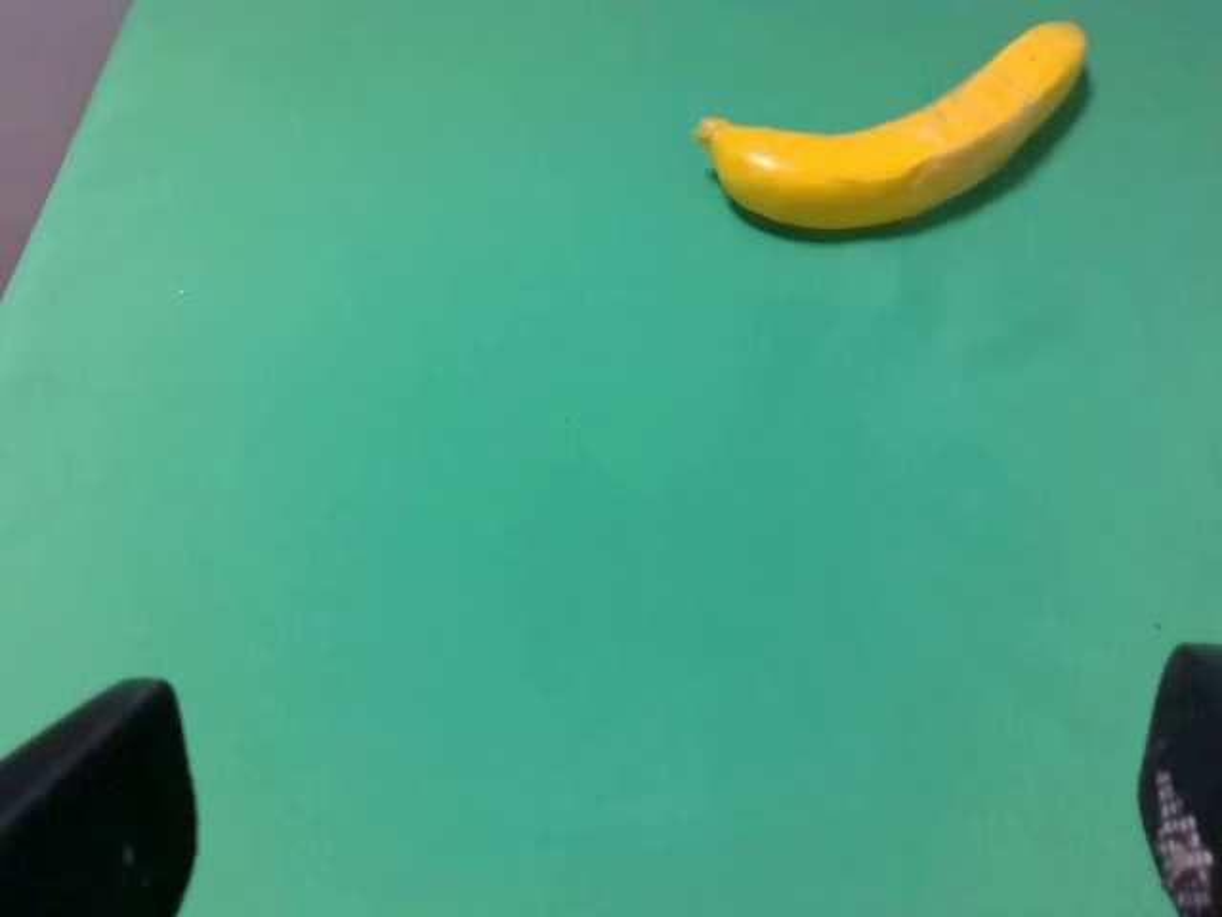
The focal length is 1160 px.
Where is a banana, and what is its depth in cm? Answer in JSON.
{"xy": [875, 176], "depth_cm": 44.8}
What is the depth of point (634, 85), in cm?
51.8
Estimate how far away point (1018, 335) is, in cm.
44.4
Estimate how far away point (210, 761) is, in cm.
35.7
